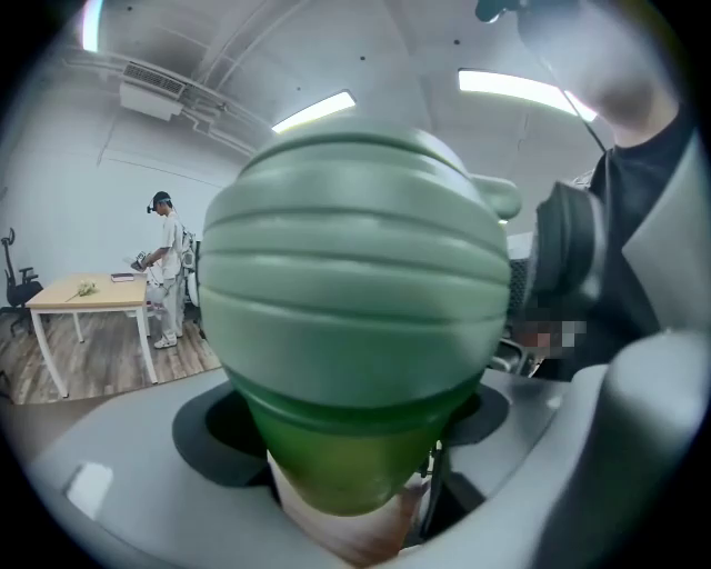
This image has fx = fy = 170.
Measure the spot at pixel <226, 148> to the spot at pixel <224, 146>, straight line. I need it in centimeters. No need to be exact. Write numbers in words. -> Five centimetres
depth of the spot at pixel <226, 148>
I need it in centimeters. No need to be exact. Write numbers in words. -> Two hundred three centimetres
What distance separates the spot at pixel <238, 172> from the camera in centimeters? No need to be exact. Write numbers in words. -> Two hundred thirty-nine centimetres
